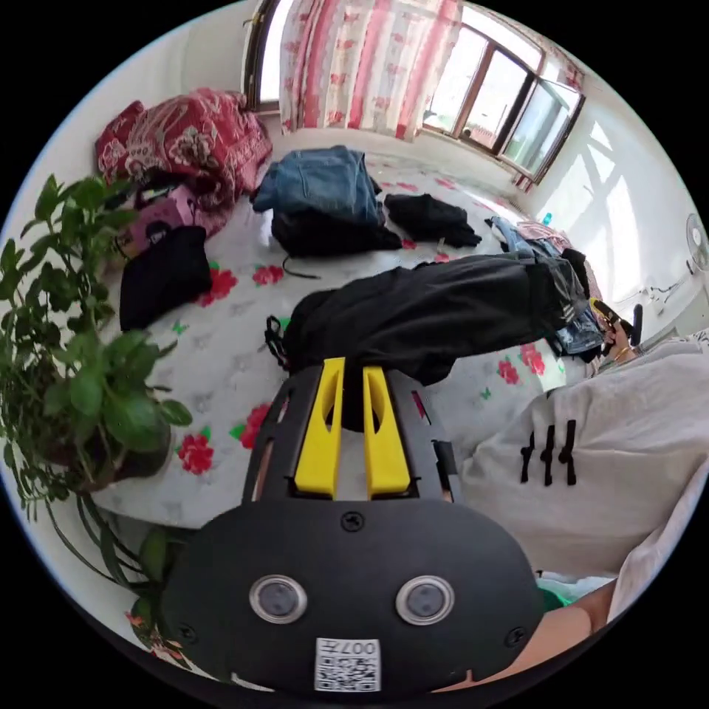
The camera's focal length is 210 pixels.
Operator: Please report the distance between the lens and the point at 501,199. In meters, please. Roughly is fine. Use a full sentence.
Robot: Along the camera's viewing axis, the point at 501,199 is 1.40 m out.
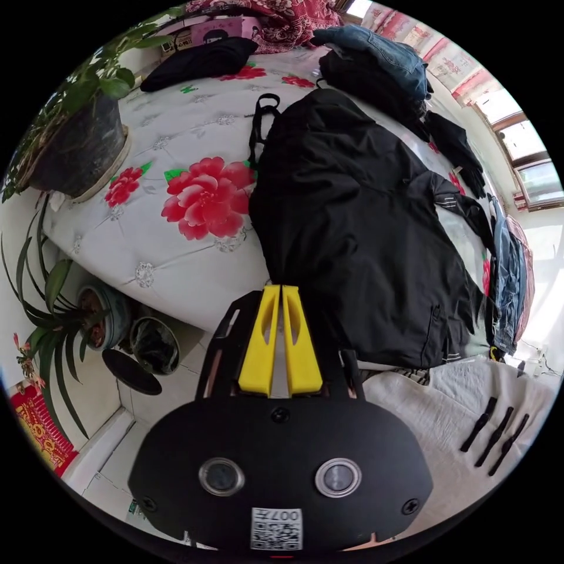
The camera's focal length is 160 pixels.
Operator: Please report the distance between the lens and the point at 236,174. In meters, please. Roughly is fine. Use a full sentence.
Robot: Along the camera's viewing axis, the point at 236,174 is 0.18 m out.
